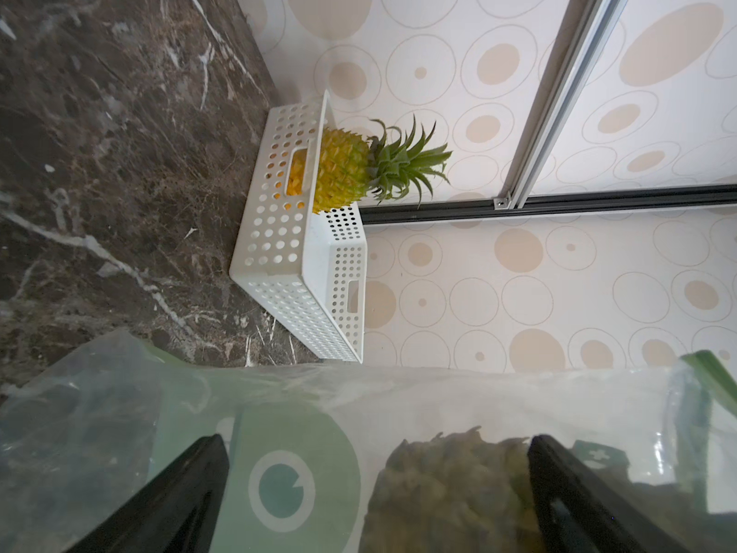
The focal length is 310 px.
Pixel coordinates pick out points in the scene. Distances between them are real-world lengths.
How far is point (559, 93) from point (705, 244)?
523mm

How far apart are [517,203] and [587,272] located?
205 mm

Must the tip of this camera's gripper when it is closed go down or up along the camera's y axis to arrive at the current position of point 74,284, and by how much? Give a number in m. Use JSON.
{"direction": "up", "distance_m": 0.047}

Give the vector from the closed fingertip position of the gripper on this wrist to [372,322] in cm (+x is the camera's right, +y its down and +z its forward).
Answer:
(0.8, 4.8, 60.2)

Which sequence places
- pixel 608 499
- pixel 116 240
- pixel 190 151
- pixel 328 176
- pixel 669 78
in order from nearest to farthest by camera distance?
pixel 608 499 → pixel 116 240 → pixel 190 151 → pixel 328 176 → pixel 669 78

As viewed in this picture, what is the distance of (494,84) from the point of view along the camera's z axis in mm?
478

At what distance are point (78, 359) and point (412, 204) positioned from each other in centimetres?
66.6

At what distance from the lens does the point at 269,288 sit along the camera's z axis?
0.318m

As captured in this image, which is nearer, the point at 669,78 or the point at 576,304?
the point at 669,78

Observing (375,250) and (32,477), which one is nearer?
(32,477)

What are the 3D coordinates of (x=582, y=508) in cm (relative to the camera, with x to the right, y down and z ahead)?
(4.8, 4.9, 6.9)

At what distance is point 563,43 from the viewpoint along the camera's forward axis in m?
0.421

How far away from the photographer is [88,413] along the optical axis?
17.4 centimetres

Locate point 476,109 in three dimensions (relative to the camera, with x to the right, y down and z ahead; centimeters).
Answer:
(18.2, -26.4, 51.9)

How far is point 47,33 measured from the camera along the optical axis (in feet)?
0.525

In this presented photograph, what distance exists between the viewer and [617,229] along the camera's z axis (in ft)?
2.269

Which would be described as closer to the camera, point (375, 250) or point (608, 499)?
point (608, 499)

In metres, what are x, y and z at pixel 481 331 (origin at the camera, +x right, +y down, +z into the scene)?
(0.242, 0.110, 0.656)

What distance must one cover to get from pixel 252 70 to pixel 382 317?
1.598 ft

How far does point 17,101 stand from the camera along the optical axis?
14.7 cm

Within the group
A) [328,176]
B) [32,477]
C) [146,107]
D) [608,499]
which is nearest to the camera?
[608,499]

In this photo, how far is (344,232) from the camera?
0.643 m

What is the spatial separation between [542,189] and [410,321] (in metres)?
0.409

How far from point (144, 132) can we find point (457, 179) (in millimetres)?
585

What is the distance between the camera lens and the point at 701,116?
51.1cm

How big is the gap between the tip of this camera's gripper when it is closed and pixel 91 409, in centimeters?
17.7

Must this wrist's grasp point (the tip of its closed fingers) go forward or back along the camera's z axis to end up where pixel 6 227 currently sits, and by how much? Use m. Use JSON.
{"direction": "forward", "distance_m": 0.046}
